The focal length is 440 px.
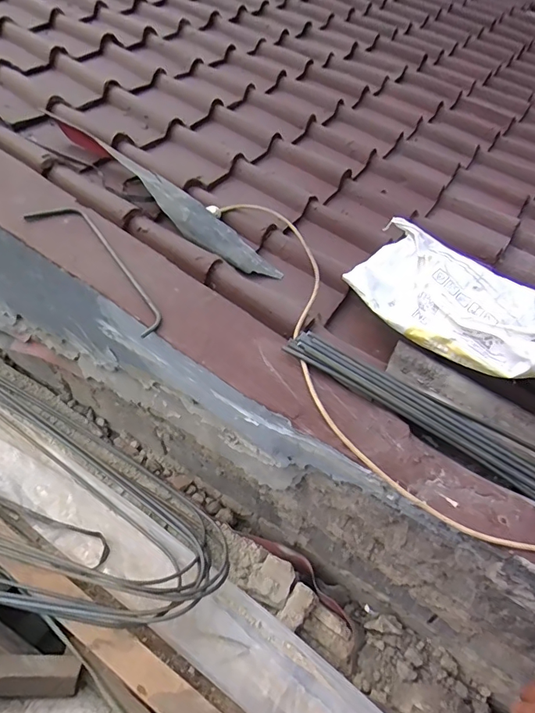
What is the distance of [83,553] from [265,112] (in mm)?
1347

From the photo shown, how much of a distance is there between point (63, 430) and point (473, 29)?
2.57 meters

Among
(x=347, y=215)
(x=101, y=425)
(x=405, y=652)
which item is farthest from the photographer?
(x=101, y=425)

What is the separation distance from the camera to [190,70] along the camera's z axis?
1.52 metres

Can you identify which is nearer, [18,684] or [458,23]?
[18,684]

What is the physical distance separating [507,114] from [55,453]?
2.03 m

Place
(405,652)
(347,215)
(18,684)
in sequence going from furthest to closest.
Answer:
1. (347,215)
2. (405,652)
3. (18,684)

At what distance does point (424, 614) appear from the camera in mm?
862

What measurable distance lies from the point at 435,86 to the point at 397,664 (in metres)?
1.95

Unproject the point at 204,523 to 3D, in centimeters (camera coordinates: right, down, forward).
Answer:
(-15.1, 40.2, 105.5)

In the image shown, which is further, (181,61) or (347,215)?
(181,61)

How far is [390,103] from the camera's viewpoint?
163.4cm

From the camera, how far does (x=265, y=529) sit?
1.09m

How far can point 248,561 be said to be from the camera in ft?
3.31

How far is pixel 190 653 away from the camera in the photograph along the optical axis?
0.88 metres

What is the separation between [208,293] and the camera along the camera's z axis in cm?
81.2

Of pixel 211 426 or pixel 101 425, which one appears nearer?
pixel 211 426

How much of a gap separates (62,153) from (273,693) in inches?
50.01

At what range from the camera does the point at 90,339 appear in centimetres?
95.6

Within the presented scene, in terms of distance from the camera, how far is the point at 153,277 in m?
0.80

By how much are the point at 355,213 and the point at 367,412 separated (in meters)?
0.65

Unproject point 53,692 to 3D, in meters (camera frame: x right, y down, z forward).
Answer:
(-0.394, 0.621, 0.816)

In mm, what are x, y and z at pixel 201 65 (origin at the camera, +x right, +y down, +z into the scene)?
(-224, -988, 1537)
